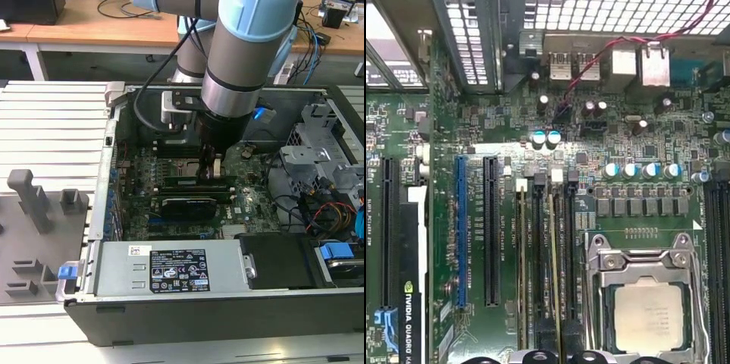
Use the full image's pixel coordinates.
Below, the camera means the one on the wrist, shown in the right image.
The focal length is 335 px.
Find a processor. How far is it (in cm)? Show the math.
Pixel: (648, 316)
Opposite edges: (613, 317), (683, 317)
Size in the image = 683 - 613 = 70 px
True size ≈ 4.4 cm
Distance = focal length × true size / size in the image = 335 × 4.4 / 70 = 21.1 cm
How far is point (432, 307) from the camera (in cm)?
13.4
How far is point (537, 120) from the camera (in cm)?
21.5
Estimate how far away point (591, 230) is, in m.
0.212
